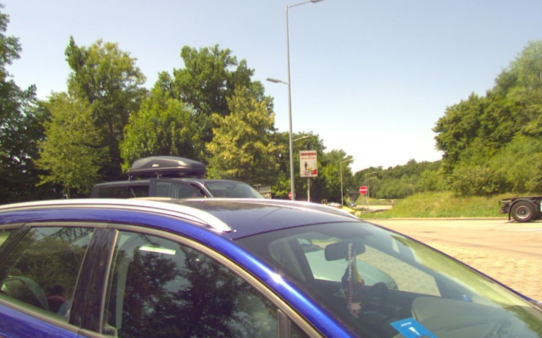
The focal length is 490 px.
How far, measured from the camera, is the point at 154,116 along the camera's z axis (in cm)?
3442

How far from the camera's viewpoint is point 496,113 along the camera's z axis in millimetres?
49240

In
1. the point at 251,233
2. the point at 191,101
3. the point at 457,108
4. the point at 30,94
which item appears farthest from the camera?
the point at 191,101

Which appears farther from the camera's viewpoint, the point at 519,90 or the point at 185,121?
the point at 519,90

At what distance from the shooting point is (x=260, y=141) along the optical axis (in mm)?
24944

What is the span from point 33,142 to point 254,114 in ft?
71.4

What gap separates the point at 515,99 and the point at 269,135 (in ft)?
98.9

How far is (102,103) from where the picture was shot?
46071 millimetres

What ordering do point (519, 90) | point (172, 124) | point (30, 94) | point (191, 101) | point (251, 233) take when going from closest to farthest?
point (251, 233) < point (172, 124) < point (30, 94) < point (519, 90) < point (191, 101)

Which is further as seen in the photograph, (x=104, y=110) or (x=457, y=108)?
(x=457, y=108)

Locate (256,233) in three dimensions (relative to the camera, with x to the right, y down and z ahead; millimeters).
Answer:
(-77, 323, 2512)

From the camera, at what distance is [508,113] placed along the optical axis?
168 ft

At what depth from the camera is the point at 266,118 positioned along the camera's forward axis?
2522cm

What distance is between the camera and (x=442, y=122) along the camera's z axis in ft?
170

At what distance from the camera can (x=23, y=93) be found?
136 feet

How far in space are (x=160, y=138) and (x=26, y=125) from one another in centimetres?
1217

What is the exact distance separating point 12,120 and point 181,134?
564 inches

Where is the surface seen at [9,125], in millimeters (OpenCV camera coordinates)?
(-20820, -3398, 36967)

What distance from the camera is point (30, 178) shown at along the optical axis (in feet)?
122

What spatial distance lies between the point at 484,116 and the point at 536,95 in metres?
4.51

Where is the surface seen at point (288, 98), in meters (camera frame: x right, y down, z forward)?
(0.90, -3.79, 27.69)

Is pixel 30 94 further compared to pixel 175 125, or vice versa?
pixel 30 94

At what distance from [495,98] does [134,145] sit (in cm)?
3692
